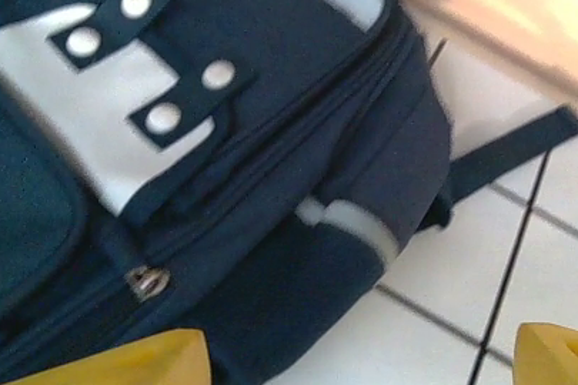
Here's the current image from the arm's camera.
If the gripper moved right, as seen from its wrist camera, would that carry it toward the dark strap at <487, 163>?
yes

To push the dark strap at <487, 163> away from the gripper, which side of it should your hand go on, left or right, as seen from the camera?
left

